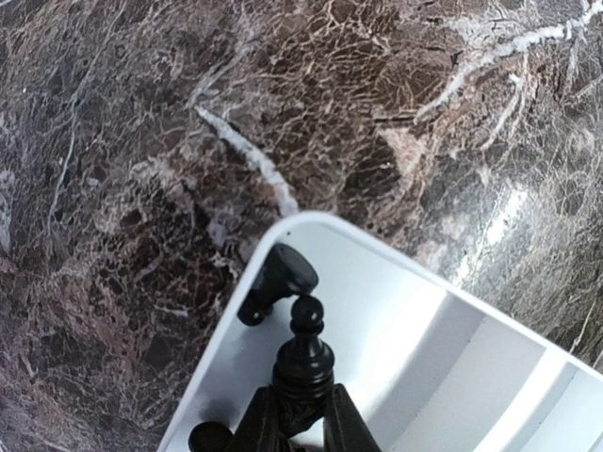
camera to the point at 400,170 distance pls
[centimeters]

Roughly 9.1 cm

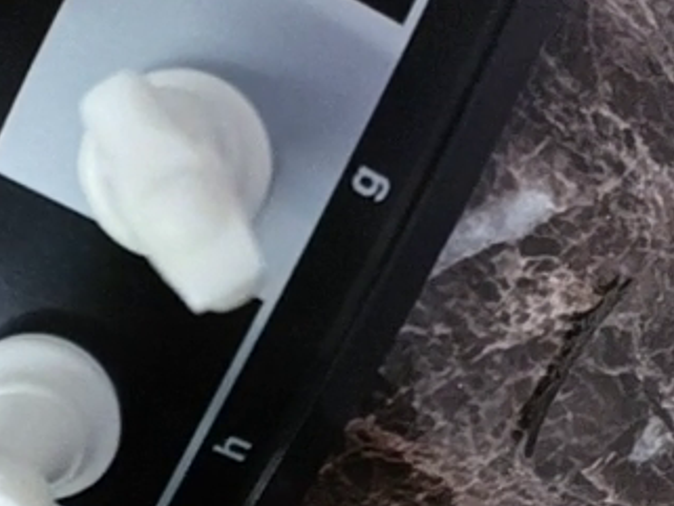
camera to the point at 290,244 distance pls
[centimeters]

Roughly 7.5 cm

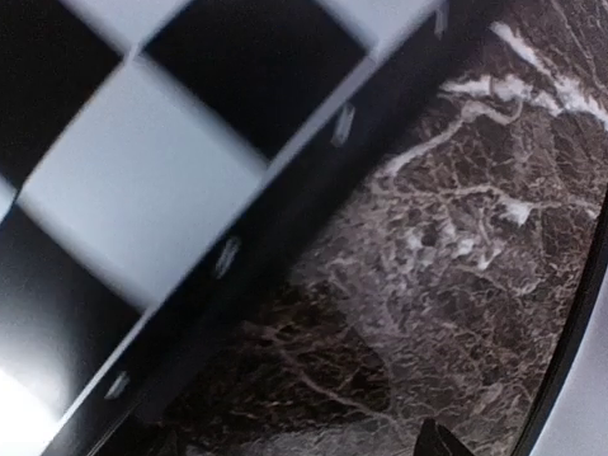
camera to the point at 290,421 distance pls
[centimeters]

Roughly 10.1 cm

